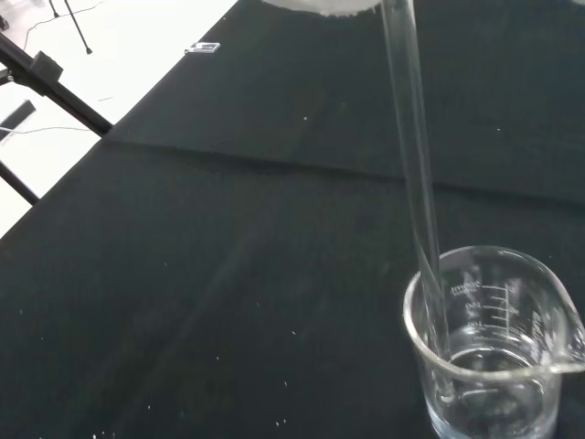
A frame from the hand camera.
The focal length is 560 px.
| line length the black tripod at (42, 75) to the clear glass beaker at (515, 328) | 52.3 cm. |
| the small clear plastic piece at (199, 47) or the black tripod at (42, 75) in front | The black tripod. |
